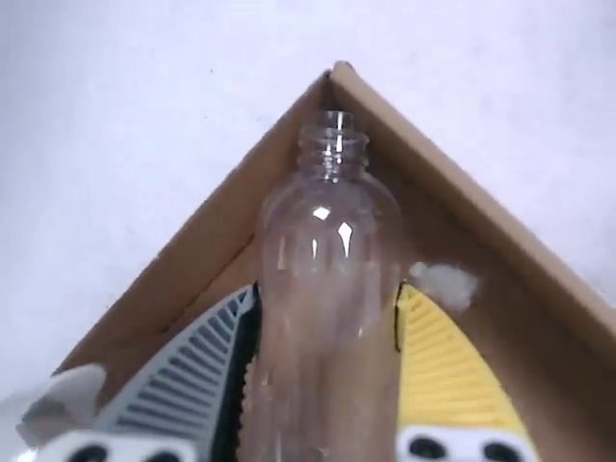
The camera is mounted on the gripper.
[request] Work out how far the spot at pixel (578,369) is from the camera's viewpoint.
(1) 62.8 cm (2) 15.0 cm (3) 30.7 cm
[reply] (2) 15.0 cm
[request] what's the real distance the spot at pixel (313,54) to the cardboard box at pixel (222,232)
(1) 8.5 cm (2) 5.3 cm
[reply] (1) 8.5 cm
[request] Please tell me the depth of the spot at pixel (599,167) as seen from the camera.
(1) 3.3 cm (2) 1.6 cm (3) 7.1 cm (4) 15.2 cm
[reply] (4) 15.2 cm
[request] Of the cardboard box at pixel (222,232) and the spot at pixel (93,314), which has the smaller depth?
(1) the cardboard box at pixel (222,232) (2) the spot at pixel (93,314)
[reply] (1) the cardboard box at pixel (222,232)
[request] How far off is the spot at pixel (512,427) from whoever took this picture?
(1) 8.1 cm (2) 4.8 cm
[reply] (1) 8.1 cm
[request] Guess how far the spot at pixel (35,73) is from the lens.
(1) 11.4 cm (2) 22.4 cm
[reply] (2) 22.4 cm
